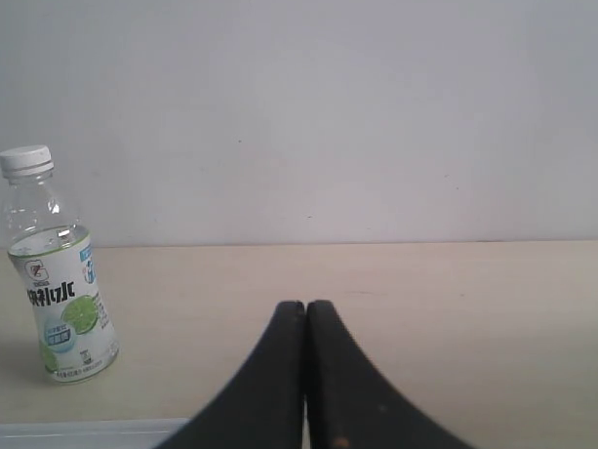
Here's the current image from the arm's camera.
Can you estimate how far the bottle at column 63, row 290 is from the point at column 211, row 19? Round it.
39 cm.
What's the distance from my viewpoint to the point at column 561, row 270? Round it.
61 cm.
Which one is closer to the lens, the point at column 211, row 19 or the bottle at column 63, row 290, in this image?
The bottle at column 63, row 290.
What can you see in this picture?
A clear plastic bottle with a white cap and a label showing green limes stands at the left of a light wooden surface in front of a plain pale wall, with dark gripper fingers poking in from the bottom.
